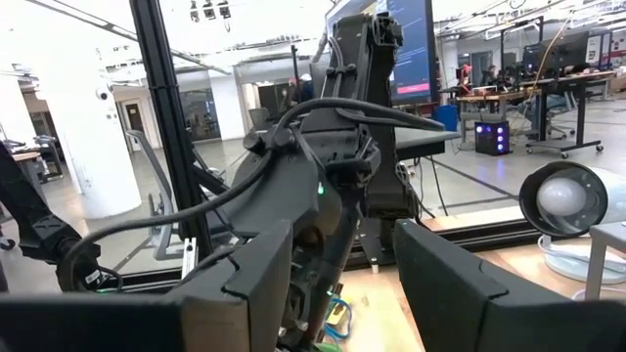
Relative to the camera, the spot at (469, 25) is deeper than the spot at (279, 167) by 470 centimetres.
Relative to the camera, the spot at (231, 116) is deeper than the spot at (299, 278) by 469 centimetres.
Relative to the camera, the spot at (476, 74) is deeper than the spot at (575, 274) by 447 centimetres.
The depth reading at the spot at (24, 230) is 54 centimetres.
